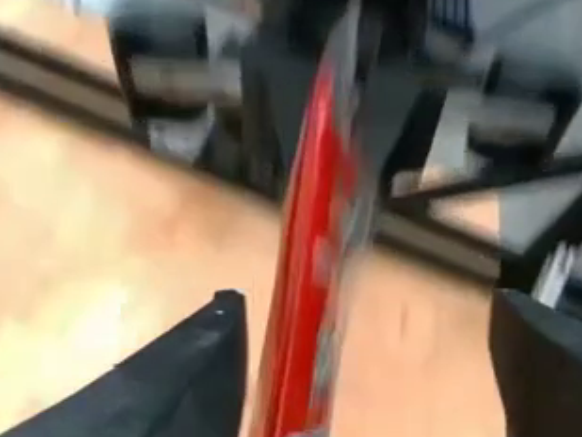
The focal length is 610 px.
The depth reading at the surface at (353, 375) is 58.0 cm.
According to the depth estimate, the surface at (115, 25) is 23.0 cm from the camera.
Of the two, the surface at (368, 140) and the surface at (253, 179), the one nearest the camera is the surface at (368, 140).
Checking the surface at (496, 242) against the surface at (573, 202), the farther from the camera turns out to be the surface at (496, 242).
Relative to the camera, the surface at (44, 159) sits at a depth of 61.6 cm.
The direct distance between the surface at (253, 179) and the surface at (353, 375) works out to 23.5 cm.
